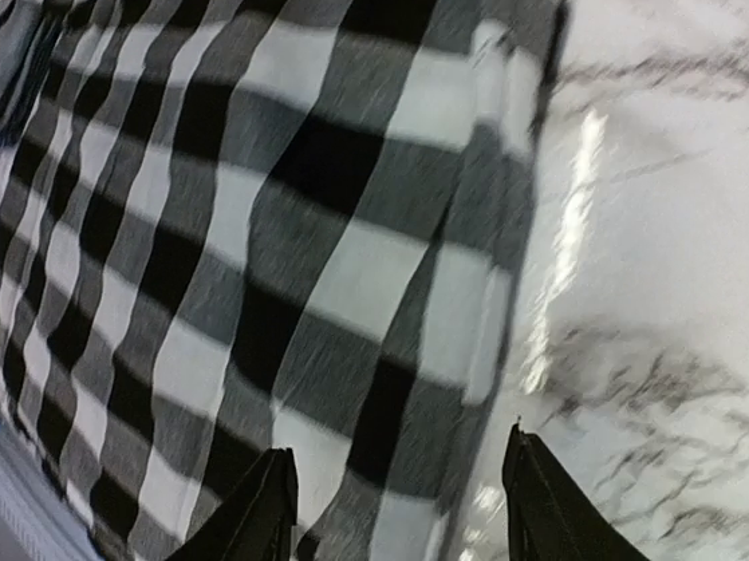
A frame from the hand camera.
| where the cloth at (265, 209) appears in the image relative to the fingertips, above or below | above |
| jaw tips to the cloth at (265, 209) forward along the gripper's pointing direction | 105 mm |
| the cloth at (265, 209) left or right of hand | left |
